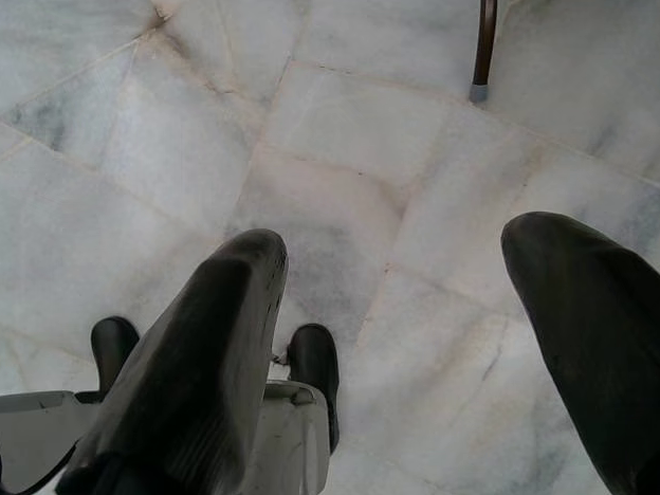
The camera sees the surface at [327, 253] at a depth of 639mm.
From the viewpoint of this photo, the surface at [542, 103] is 626mm away.
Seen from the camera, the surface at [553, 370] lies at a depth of 80mm.
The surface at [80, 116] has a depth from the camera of 641mm.
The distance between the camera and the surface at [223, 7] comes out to 635mm.
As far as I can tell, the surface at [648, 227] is 638mm from the camera.
